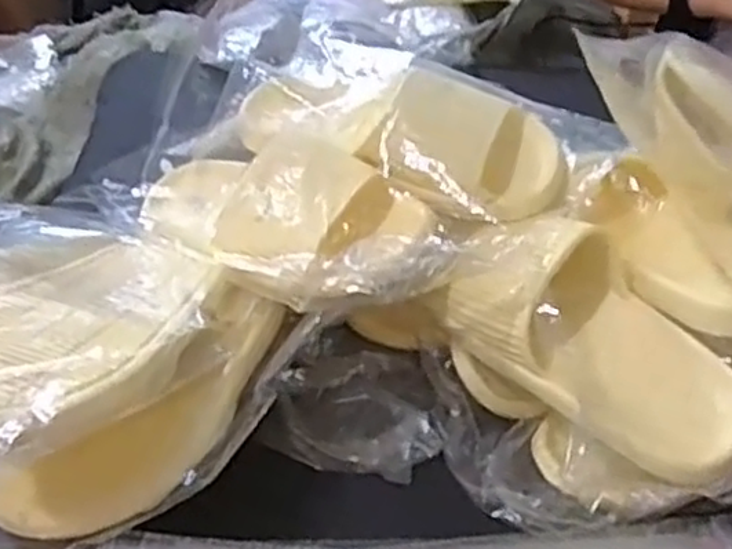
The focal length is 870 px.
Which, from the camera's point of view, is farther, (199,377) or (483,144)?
(483,144)

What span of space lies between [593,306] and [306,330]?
195mm

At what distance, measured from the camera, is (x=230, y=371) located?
0.549 m

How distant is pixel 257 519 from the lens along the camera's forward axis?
523 mm

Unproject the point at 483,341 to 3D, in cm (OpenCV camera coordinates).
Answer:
(7.9, 4.5, 58.4)

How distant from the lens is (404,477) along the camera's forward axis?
0.561m

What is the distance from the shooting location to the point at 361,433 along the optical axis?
0.598 m

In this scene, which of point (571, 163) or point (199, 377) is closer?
point (199, 377)

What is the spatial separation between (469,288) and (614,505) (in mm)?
161

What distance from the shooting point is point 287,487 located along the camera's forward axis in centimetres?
55.0

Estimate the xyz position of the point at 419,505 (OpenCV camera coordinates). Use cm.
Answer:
(3.4, 14.5, 54.7)

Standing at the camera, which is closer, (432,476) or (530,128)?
(432,476)

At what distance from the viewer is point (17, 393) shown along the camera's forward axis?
0.391 meters

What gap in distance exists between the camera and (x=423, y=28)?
3.930ft

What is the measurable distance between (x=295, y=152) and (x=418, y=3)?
722 millimetres

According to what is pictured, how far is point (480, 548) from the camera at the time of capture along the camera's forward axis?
45.8 centimetres

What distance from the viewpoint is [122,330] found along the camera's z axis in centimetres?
48.0

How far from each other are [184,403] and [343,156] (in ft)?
0.618

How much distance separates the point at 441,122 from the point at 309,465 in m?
0.244

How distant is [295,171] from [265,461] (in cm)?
18.8

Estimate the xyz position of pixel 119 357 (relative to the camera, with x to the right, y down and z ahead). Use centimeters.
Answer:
(-12.4, 4.2, 44.6)
